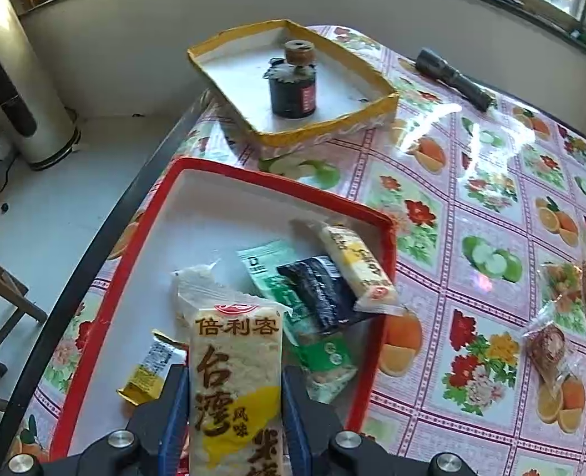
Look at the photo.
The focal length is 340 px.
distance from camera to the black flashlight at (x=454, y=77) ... 51 centimetres.
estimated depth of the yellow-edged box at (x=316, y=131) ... 34 centimetres.
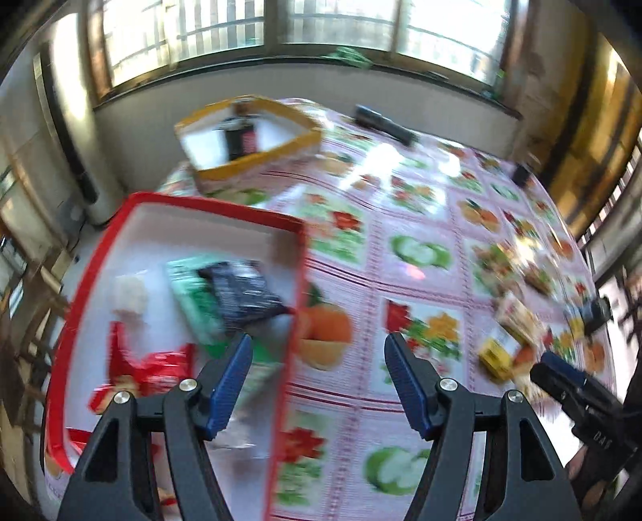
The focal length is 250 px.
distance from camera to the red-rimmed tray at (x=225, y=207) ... 22 centimetres.
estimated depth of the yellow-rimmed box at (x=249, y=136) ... 30 centimetres.
